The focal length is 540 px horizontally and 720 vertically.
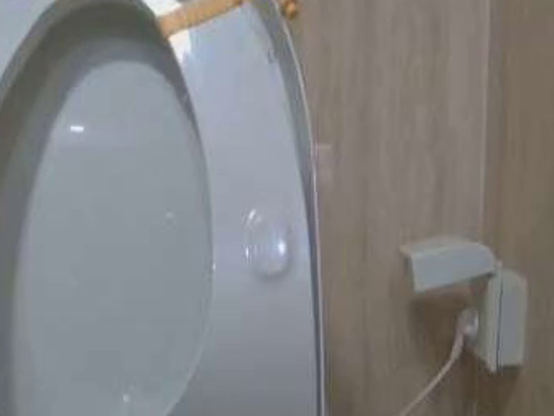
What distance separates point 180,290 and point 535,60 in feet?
1.658

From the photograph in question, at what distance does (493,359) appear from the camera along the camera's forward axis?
656 mm

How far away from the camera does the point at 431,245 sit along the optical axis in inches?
28.34

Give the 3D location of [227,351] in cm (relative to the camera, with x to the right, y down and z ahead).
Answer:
(-3.7, 8.2, 41.4)

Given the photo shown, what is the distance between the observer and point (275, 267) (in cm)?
42.8

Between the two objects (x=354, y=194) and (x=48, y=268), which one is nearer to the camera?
(x=48, y=268)

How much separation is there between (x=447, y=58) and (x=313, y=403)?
534 mm

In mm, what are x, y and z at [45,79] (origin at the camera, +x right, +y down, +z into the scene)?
(-206, -84, 528)

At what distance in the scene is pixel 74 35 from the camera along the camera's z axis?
533mm

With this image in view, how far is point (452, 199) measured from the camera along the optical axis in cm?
77.6

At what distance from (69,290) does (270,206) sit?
196mm

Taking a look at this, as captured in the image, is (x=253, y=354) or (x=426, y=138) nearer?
(x=253, y=354)

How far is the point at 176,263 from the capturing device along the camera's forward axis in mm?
506

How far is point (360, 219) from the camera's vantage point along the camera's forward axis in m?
0.777

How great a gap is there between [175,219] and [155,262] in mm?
34

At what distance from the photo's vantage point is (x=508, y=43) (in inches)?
30.15

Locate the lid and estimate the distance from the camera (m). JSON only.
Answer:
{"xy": [86, 222], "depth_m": 0.517}

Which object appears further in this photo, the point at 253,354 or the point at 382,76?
the point at 382,76
